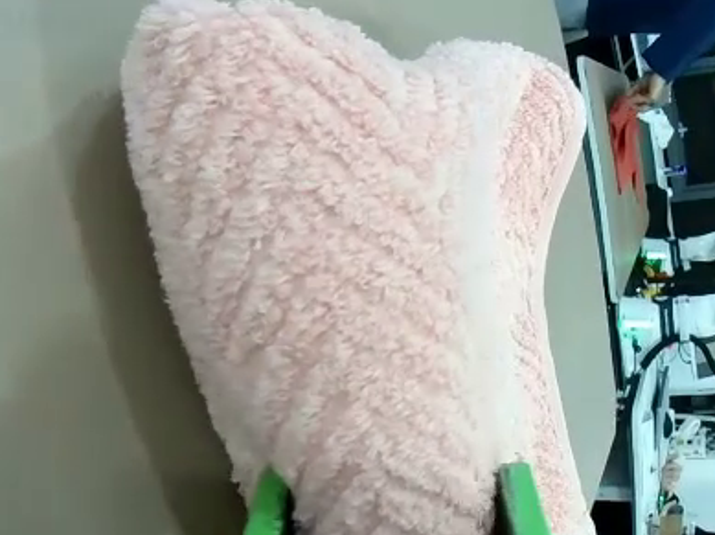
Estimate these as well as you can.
Looking from the camera, how much further away is the surface at <682, 129> than the surface at <688, 267> in centimeters? Return JSON.
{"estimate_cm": 150.6}
From where this photo was taken, how far away is the surface at <219, 515> in centimeters? Return JSON.
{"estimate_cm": 16.8}
What's the z-distance of the surface at <269, 181> from the camera in centimeters? Return JSON.
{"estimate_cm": 13.7}
